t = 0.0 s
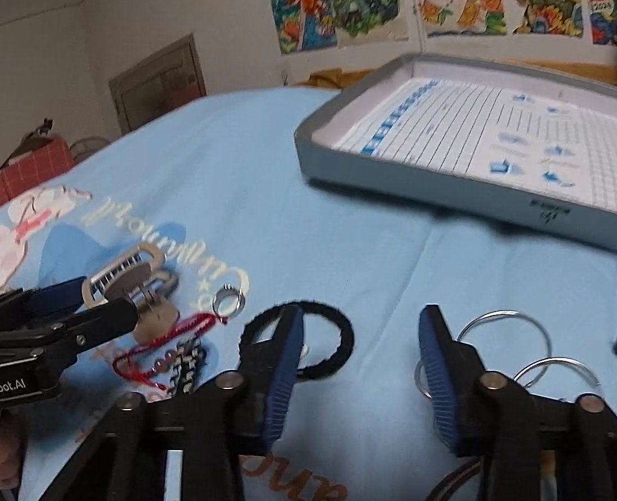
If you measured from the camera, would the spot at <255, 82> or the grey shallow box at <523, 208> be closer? The grey shallow box at <523, 208>
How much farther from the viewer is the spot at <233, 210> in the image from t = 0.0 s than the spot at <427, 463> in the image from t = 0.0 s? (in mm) ~167 mm
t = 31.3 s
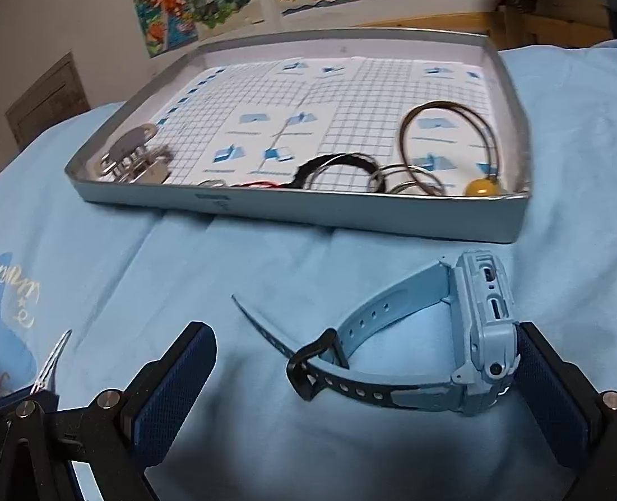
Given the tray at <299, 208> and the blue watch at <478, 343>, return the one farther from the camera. The tray
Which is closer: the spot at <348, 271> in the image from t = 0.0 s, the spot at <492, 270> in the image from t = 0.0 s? The spot at <492, 270> in the image from t = 0.0 s
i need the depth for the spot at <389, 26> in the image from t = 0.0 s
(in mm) ~935 mm
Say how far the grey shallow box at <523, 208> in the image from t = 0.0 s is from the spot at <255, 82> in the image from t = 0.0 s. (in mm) ~1371 mm
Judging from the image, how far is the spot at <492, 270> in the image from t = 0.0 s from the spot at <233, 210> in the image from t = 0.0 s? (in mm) ~194 mm
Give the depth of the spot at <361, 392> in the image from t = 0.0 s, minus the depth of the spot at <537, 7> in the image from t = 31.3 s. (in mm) -398 mm
